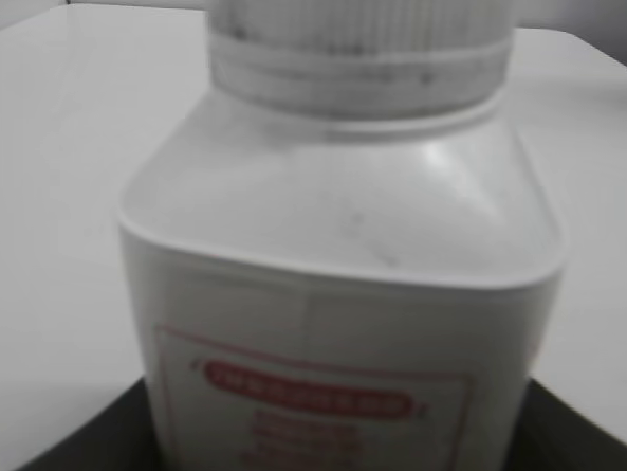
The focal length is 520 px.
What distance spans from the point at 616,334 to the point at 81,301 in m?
0.195

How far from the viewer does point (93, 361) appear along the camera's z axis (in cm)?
17.1

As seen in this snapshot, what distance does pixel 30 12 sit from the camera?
0.567m

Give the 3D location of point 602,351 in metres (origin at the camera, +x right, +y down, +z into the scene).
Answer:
(0.100, 0.040, 0.181)

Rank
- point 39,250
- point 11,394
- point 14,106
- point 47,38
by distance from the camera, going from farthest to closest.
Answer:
point 47,38 > point 14,106 > point 39,250 > point 11,394

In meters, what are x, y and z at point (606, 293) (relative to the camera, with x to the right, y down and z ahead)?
(0.116, 0.023, 0.208)

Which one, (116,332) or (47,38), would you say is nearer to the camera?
(116,332)

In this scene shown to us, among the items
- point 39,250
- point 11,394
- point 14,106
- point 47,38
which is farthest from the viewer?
point 47,38

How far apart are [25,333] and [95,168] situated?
12.3cm

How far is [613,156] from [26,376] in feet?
1.067

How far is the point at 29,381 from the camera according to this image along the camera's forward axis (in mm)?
163

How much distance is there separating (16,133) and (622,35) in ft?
2.057

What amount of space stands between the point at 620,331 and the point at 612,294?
0.022 m

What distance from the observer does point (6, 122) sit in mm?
324

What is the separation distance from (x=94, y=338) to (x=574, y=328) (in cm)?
16.9

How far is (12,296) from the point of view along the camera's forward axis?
0.639 feet

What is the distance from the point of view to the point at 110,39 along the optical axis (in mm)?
494

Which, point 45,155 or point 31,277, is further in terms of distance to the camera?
point 45,155

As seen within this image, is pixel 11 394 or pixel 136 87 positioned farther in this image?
pixel 136 87

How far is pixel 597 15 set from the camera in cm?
59.4

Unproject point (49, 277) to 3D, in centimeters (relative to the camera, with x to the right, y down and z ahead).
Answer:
(-10.2, 1.6, 20.5)

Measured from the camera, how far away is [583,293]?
8.17 inches

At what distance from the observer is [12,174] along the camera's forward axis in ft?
0.886
